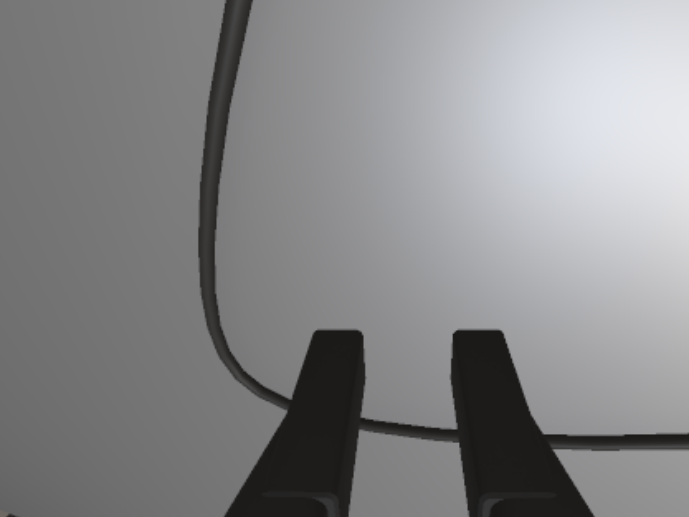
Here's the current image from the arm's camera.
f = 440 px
Can you see whether point (x=496, y=265) or point (x=660, y=45) is farther from the camera?

point (x=496, y=265)

Depth of point (x=222, y=164) from the viewer in cm? Digits only.

13.8

Quick one: point (x=605, y=410) or point (x=166, y=385), which is farther out from the camera?

point (x=166, y=385)

Along the viewing direction, how far away is point (x=304, y=101) in cm? Digits only.

11.4

Say the depth of point (x=413, y=56). Measure in cm. Digits only.

9.7

